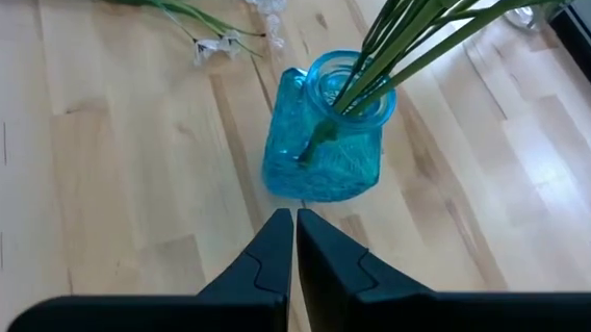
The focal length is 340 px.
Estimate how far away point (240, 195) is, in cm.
26.8
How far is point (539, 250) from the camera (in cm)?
29.0
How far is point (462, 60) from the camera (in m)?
0.354
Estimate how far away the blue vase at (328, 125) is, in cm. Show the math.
True size ≈ 6.4 cm
Opposite edges: (272, 113), (381, 137)
Apparent size = √((381 − 272)² + (137 − 113)²) = 112 px
Distance from the camera = focal length × true size / apparent size = 340 × 6.4 / 112 = 19.4 cm
